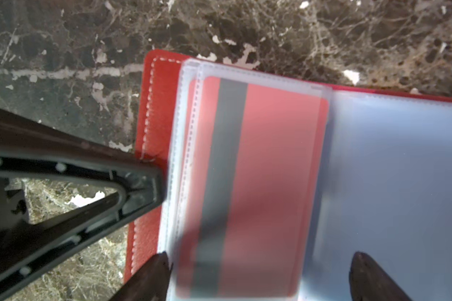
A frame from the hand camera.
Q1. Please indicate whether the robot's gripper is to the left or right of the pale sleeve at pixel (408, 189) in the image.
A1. Left.

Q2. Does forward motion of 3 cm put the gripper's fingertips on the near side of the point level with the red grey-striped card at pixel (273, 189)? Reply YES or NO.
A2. NO.

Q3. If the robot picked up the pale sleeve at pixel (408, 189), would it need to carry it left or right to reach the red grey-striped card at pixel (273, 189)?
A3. Left.

